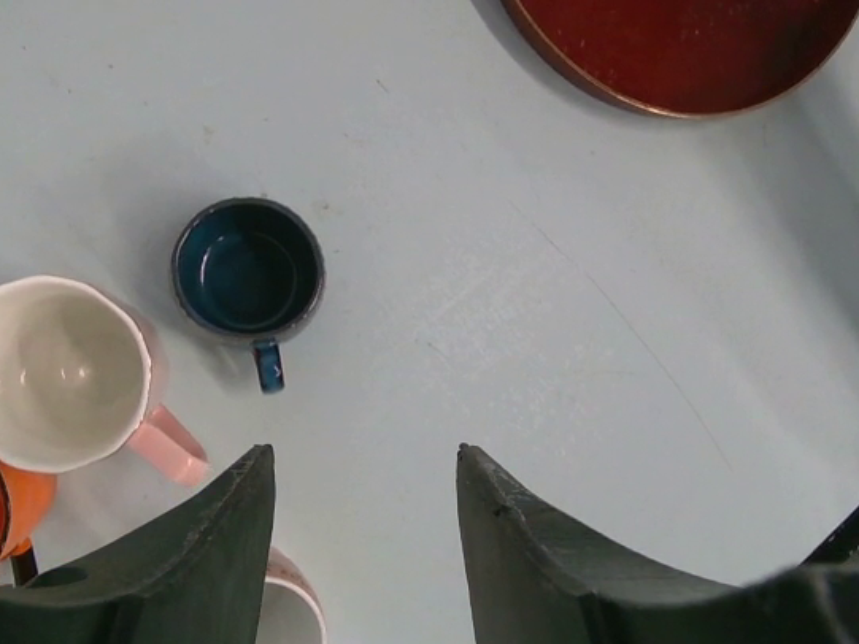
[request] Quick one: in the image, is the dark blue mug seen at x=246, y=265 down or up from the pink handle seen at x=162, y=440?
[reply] up
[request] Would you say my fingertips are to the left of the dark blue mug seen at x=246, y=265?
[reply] nope
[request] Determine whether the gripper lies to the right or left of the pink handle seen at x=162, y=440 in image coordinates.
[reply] right
